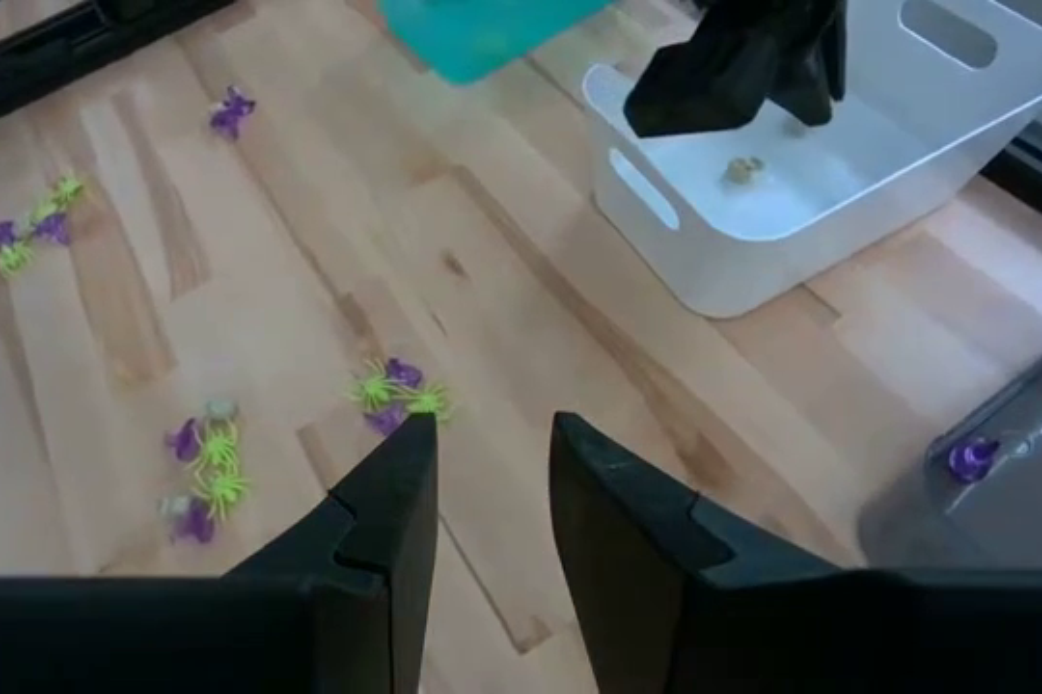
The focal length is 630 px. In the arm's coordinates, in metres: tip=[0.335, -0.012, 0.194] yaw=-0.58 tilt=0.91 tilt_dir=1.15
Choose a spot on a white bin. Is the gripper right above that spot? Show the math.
White bin: pixel (734, 240)
Spot straight below the gripper: (563, 608)
Error right in the image ~ 0.088 m
Error up in the image ~ 0.132 m
Image right, in the arm's axes = (cos(yaw), sin(yaw)) = (cos(-0.58), sin(-0.58)) = (0.836, -0.548)
Image up, in the arm's axes = (-sin(yaw), cos(yaw)) = (0.548, 0.836)
Move = error right * image right + error up * image up = 0.088 * (0.836, -0.548) + 0.132 * (0.548, 0.836) = (0.146, 0.062) m
Target = tip + move = (0.335, -0.012) + (0.146, 0.062) = (0.481, 0.050) m
Distance to move = sqrt(0.146**2 + 0.062**2) = 0.159 m
Lined up (within 0.02 m)? 0.159 >= 0.02, so no
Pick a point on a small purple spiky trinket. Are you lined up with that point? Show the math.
Small purple spiky trinket: pixel (971, 459)
Spot straight below the gripper: (563, 608)
Error right in the image ~ 0.187 m
Error up in the image ~ 0.056 m
Image right, in the arm's axes = (cos(yaw), sin(yaw)) = (cos(-0.58), sin(-0.58)) = (0.836, -0.548)
Image up, in the arm's axes = (-sin(yaw), cos(yaw)) = (0.548, 0.836)
Move = error right * image right + error up * image up = 0.187 * (0.836, -0.548) + 0.056 * (0.548, 0.836) = (0.187, -0.056) m
Target = tip + move = (0.335, -0.012) + (0.187, -0.056) = (0.522, -0.068) m
Distance to move = sqrt(0.187**2 + (-0.056)**2) = 0.195 m
Lined up (within 0.02 m)? 0.195 >= 0.02, so no
